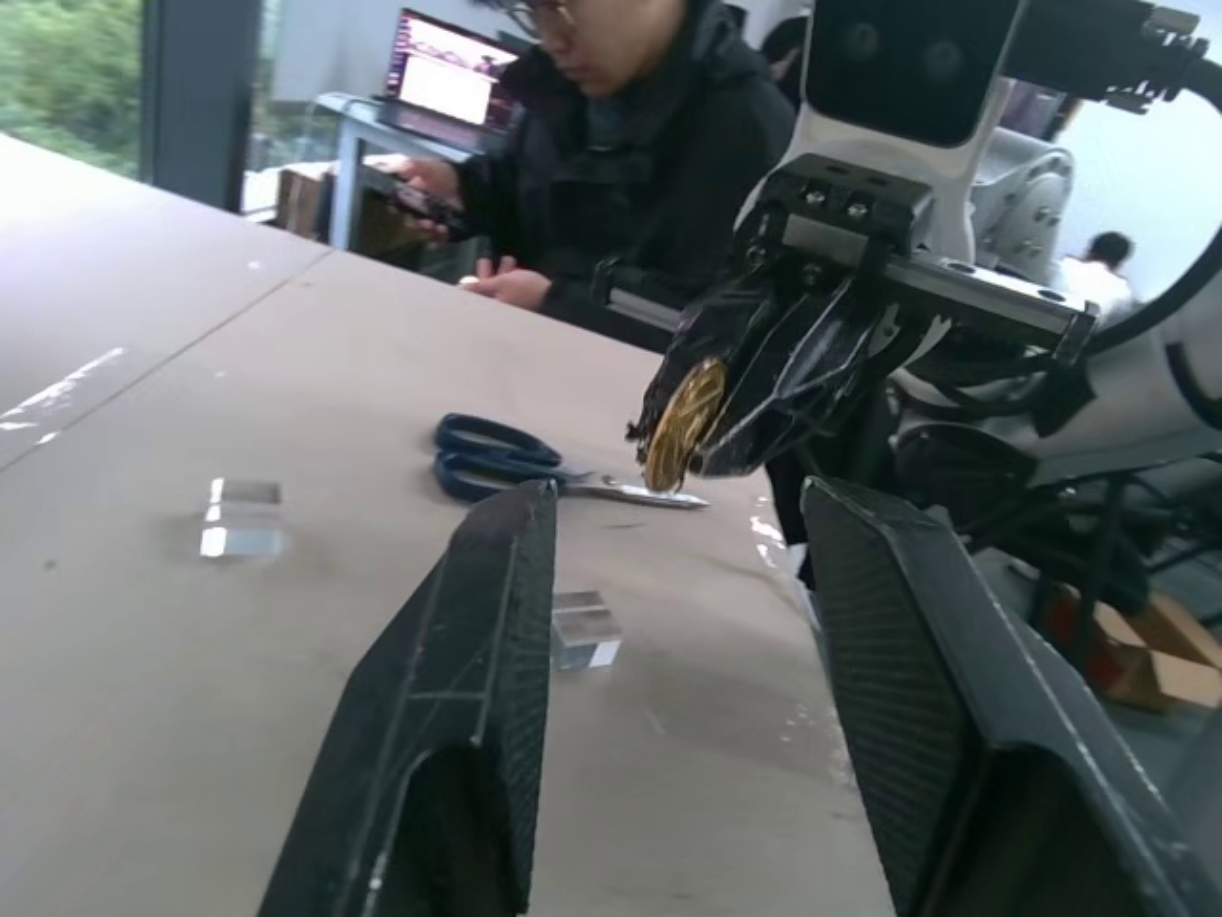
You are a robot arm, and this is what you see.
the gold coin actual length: 3cm
